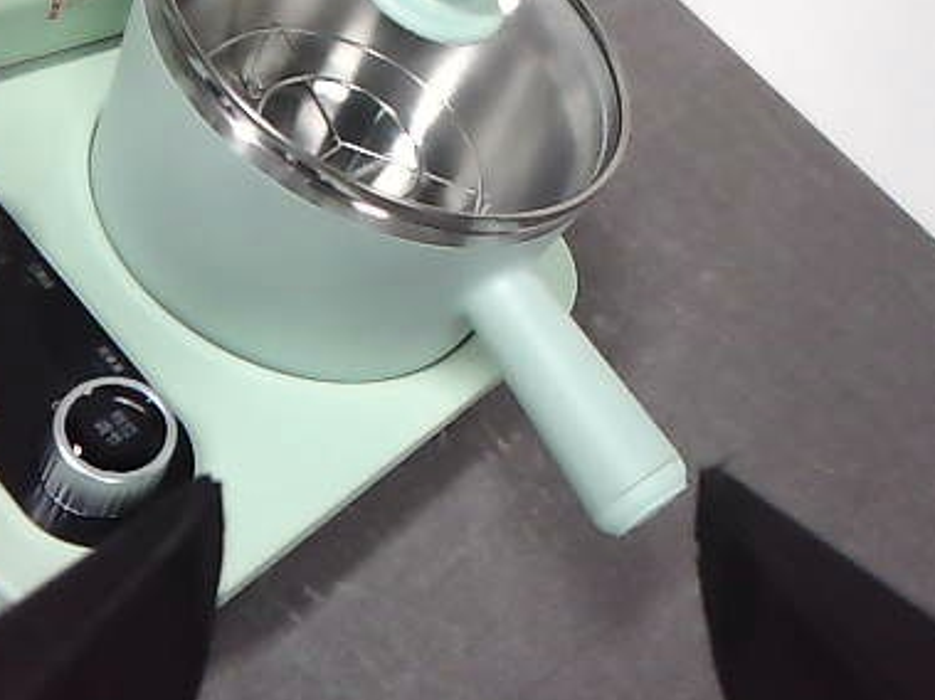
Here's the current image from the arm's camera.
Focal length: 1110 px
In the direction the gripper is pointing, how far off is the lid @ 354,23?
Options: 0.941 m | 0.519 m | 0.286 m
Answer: 0.286 m
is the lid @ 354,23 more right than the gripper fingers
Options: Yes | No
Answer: No
